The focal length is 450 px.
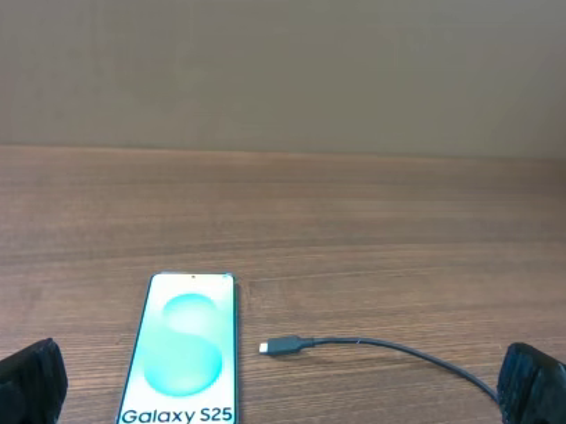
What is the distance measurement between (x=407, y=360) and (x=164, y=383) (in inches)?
6.78

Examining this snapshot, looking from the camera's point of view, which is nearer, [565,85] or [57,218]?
[57,218]

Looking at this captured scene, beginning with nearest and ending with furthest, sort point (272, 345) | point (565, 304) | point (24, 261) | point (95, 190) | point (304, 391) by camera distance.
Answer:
point (304, 391), point (272, 345), point (24, 261), point (565, 304), point (95, 190)

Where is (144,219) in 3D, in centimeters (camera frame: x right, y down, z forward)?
(-13.8, 0.8, 45.4)

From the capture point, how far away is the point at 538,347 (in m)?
0.356

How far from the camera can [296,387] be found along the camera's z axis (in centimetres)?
30.1

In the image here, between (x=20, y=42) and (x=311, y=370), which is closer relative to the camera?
(x=311, y=370)

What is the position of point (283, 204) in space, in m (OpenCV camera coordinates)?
(0.001, -0.009, 0.512)

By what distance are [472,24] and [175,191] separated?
1.501ft

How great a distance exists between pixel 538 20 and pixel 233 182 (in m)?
0.487

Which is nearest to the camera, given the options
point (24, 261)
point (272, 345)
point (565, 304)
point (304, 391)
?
point (304, 391)

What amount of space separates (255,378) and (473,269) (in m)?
0.253

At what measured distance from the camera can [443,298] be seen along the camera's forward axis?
1.300ft

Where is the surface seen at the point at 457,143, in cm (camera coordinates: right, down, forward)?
(27.1, -10.7, 69.4)

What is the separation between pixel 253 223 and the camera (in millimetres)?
470

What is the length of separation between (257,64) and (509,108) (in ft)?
1.301

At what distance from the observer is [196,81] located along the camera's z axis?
574 millimetres

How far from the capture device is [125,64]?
21.57 inches

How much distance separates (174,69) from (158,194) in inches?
6.69

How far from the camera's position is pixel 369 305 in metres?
0.379

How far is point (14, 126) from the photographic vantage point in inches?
21.95

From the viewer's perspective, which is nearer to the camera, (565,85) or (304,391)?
(304,391)

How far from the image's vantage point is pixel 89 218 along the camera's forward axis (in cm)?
44.6
